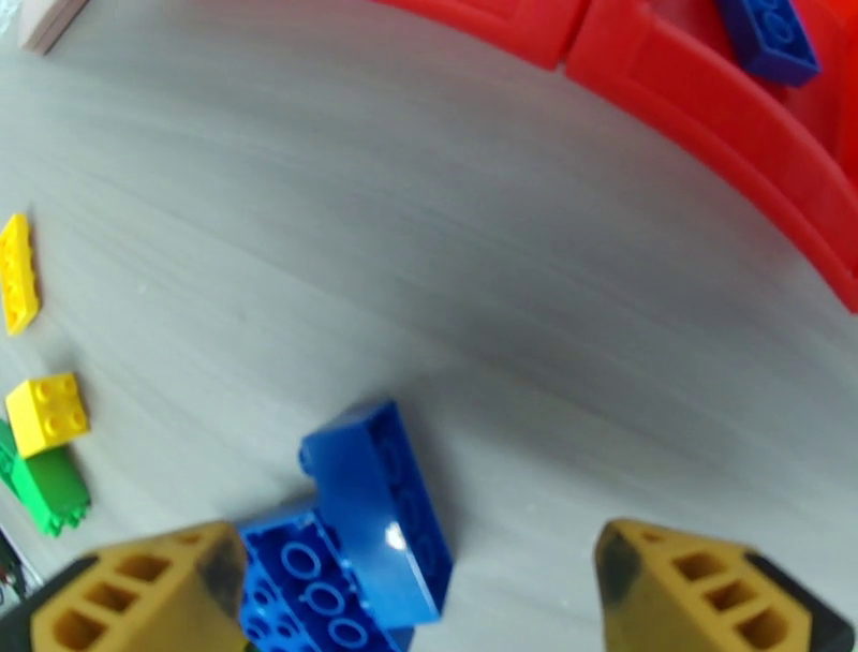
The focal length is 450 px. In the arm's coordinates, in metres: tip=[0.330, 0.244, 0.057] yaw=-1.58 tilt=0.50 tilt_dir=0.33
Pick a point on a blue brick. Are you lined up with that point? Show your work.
Blue brick: pixel (376, 500)
Going straight down, the gripper lands at: (458, 484)
Offset right in the image ~ -0.018 m
Offset up in the image ~ 0.006 m (measured in the arm's xy plane; from this camera angle, the point appears below the landing spot)
Image right, in the arm's axes = (cos(yaw), sin(yaw)) = (cos(-1.58), sin(-1.58)) = (-0.009, -1.000)
Image up, in the arm's axes = (-sin(yaw), cos(yaw)) = (1.000, -0.009)
Move = offset right * image right + offset up * image up = -0.018 * (-0.009, -1.000) + 0.006 * (1.000, -0.009) = (0.006, 0.018) m
Goal = tip + move = (0.330, 0.244) + (0.006, 0.018) = (0.336, 0.262) m
Length of the move = sqrt(0.006**2 + 0.018**2) = 0.019 m
Lined up (within 0.02 m)? 0.019 < 0.02, so yes
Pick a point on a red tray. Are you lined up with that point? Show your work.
Red tray: pixel (688, 103)
Going straight down, the gripper lands at: (458, 484)
Offset right in the image ~ 0.062 m
Offset up in the image ~ 0.104 m
Image right, in the arm's axes = (cos(yaw), sin(yaw)) = (cos(-1.58), sin(-1.58)) = (-0.009, -1.000)
Image up, in the arm's axes = (-sin(yaw), cos(yaw)) = (1.000, -0.009)
Move = offset right * image right + offset up * image up = 0.062 * (-0.009, -1.000) + 0.104 * (1.000, -0.009) = (0.103, -0.063) m
Goal = tip + move = (0.330, 0.244) + (0.103, -0.063) = (0.433, 0.181) m
Length of the move = sqrt(0.103**2 + (-0.063)**2) = 0.121 m
Lined up (within 0.02 m)? 0.121 >= 0.02, so no
